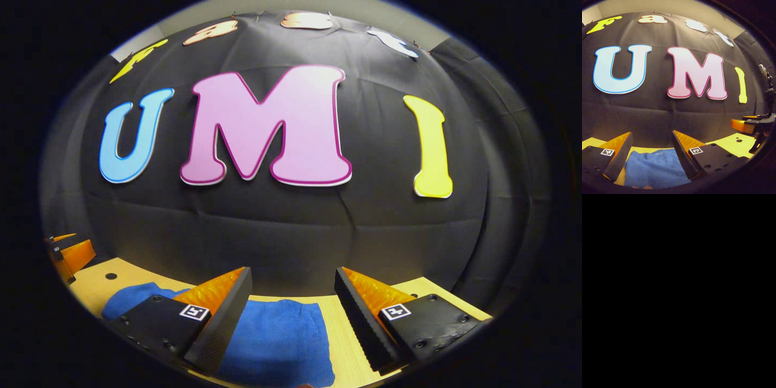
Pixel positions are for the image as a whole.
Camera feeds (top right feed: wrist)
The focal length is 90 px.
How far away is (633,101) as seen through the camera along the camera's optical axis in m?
0.330

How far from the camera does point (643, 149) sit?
33.8 centimetres

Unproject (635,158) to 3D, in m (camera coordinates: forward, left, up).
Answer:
(0.256, 0.164, -0.321)

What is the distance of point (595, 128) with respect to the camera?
0.259 meters

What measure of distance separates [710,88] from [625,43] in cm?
51.0

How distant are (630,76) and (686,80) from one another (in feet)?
0.836

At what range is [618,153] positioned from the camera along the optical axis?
0.054 metres

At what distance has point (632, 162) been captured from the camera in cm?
22.6

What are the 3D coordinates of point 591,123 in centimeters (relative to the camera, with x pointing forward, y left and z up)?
(25.0, 43.2, -16.4)

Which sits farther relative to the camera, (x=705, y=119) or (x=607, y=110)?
(x=705, y=119)

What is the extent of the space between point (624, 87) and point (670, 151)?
407mm

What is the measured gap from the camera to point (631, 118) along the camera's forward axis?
32.5 cm

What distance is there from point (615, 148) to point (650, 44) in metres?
0.474

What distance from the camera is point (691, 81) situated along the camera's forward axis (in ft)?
1.323

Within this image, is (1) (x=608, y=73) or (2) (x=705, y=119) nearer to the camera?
(1) (x=608, y=73)

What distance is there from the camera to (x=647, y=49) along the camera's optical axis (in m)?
0.337

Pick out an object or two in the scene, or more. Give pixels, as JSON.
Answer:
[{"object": "blue knitted garment", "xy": [654, 168]}, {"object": "dark stand", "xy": [770, 88]}, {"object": "light wooden table", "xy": [731, 146]}]
